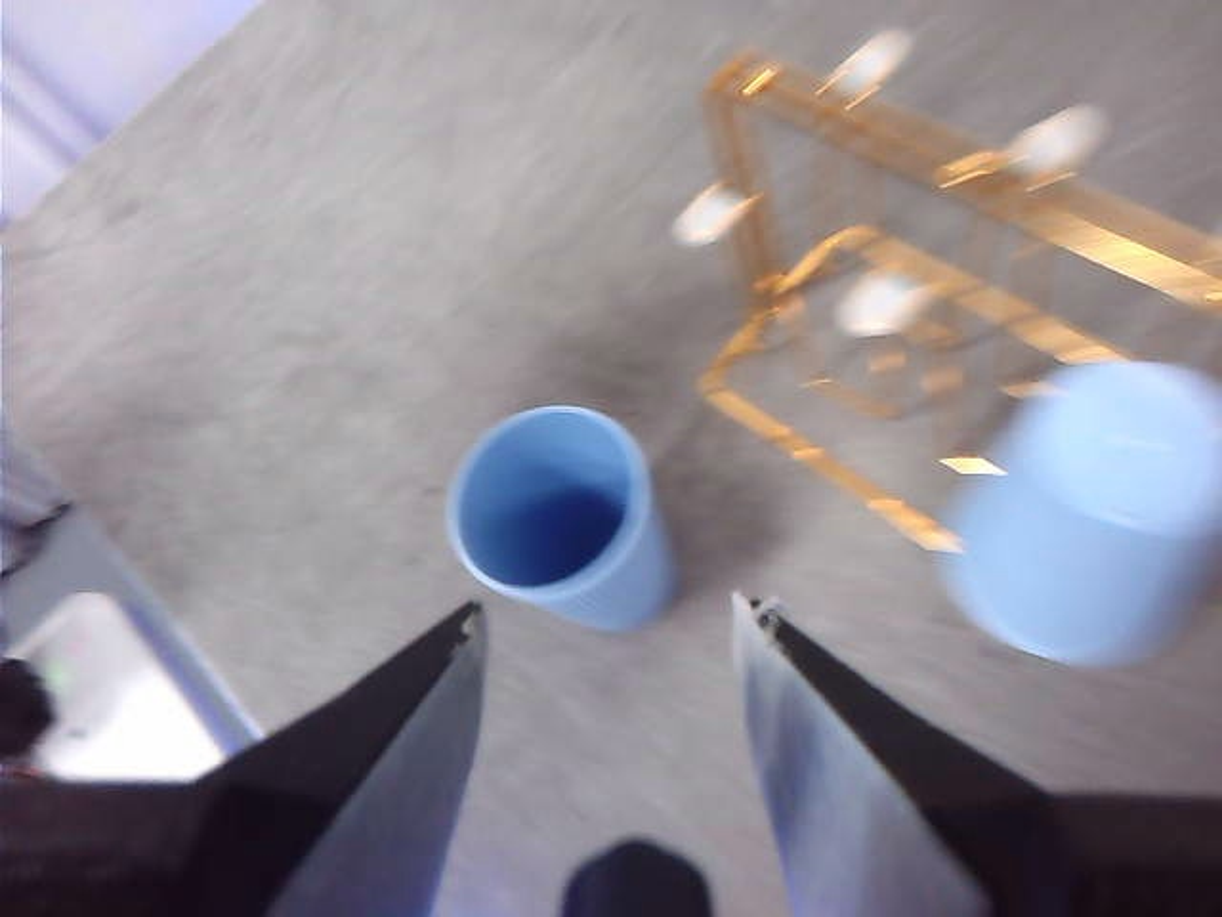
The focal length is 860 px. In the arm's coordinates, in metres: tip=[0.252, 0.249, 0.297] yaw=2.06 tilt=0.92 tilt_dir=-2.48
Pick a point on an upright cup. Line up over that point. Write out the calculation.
Upright cup: pixel (556, 516)
Spot straight below the gripper: (765, 841)
Error right in the image ≈ -0.086 m
Error up in the image ≈ 0.140 m
Image right, in the arm's axes = (cos(yaw), sin(yaw)) = (cos(2.06), sin(2.06)) = (-0.470, 0.883)
Image up, in the arm's axes = (-sin(yaw), cos(yaw)) = (-0.883, -0.470)
Move = error right × image right + error up × image up = -0.086 × (-0.470, 0.883) + 0.140 × (-0.883, -0.470) = (-0.083, -0.142) m
Goal = tip + move = (0.252, 0.249) + (-0.083, -0.142) = (0.169, 0.107) m
Length of the move = √((-0.083)² + (-0.142)²) = 0.164 m
Lined up before the move (within 0.02 m)? 0.164 ≥ 0.02, so no
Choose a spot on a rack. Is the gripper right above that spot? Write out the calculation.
Rack: pixel (900, 304)
Spot straight below the gripper: (765, 841)
Error right in the image ≈ 0.070 m
Error up in the image ≈ 0.151 m
Image right, in the arm's axes = (cos(yaw), sin(yaw)) = (cos(2.06), sin(2.06)) = (-0.470, 0.883)
Image up, in the arm's axes = (-sin(yaw), cos(yaw)) = (-0.883, -0.470)
Move = error right × image right + error up × image up = 0.070 × (-0.470, 0.883) + 0.151 × (-0.883, -0.470) = (-0.166, -0.009) m
Goal = tip + move = (0.252, 0.249) + (-0.166, -0.009) = (0.086, 0.240) m
Length of the move = √((-0.166)² + (-0.009)²) = 0.166 m
Lined up (within 0.02 m)? 0.166 ≥ 0.02, so no
